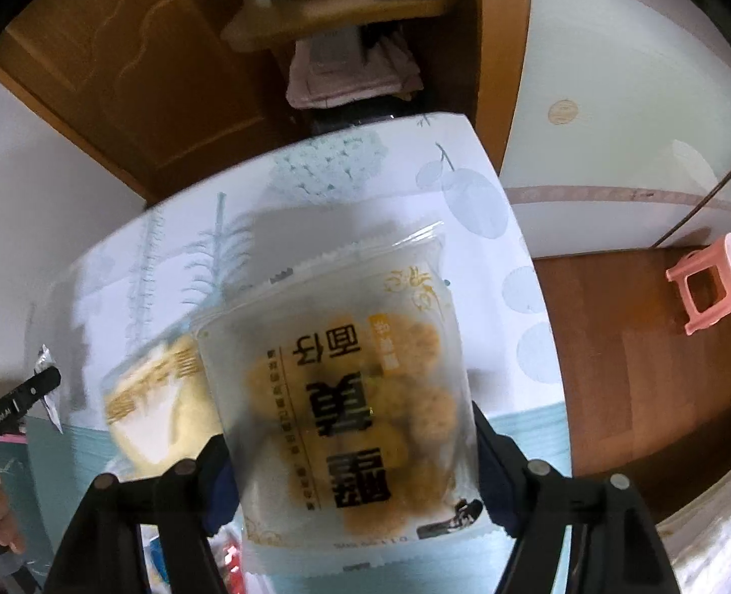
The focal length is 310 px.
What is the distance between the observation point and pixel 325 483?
77 mm

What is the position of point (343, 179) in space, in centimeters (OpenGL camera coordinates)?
(-1.5, 8.1, -20.1)

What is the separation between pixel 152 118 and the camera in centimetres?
78.0

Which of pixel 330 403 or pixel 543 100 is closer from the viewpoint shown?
pixel 330 403

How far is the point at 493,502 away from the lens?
0.067 metres

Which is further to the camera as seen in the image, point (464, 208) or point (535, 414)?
point (464, 208)

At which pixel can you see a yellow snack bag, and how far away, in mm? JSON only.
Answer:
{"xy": [158, 394], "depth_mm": 146}

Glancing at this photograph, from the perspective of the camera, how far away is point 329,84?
0.522 m

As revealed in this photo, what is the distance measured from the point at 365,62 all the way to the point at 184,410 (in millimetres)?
695

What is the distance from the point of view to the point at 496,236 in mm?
169

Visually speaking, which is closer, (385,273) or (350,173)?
(385,273)

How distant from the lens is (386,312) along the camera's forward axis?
0.316ft

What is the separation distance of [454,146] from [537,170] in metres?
0.377

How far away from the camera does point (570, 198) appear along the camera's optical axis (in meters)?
0.536

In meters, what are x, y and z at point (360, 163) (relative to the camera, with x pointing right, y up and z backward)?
(-0.003, 0.094, -0.203)

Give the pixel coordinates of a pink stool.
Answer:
(713, 283)

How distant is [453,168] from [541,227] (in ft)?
1.991

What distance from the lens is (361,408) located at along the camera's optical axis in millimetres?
85

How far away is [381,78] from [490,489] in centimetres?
66.2
